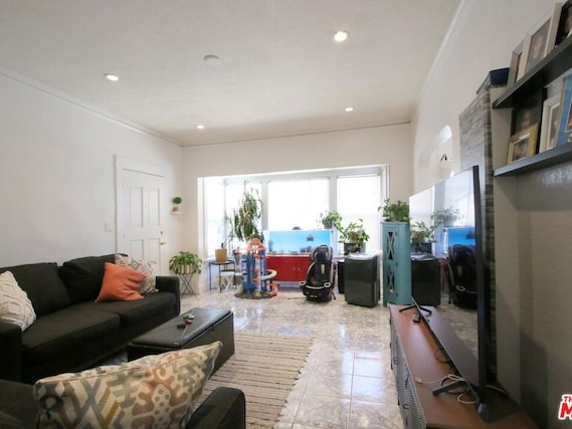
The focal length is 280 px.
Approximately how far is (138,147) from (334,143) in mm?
3185

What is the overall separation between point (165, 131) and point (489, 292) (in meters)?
4.81

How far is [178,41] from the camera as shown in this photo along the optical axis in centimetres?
232

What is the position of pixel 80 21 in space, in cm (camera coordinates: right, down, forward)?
(-154, -145, 207)

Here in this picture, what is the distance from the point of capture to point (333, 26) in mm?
2189

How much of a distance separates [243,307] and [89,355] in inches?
84.0

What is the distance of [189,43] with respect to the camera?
92.6 inches

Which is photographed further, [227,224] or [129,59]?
[227,224]

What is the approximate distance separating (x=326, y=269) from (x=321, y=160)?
1.86m

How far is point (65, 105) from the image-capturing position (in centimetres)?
325

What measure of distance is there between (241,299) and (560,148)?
4.44 meters

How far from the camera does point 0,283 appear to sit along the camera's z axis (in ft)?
7.16

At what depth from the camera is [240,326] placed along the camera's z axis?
348 cm

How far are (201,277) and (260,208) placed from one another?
187 cm

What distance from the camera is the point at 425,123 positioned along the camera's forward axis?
328cm

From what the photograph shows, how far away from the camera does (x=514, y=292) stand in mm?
1346

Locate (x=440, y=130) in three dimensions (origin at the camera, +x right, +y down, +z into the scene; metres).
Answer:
(1.50, -0.82, 2.67)

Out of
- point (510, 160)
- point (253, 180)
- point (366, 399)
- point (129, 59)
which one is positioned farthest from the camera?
point (253, 180)

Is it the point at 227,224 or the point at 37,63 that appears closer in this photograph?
the point at 37,63

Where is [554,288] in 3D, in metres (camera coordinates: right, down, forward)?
(1.12, 0.31, 1.15)

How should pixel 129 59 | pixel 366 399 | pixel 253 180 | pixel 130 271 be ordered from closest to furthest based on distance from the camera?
pixel 366 399
pixel 129 59
pixel 130 271
pixel 253 180

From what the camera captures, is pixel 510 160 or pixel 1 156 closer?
pixel 510 160

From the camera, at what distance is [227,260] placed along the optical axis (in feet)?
18.1
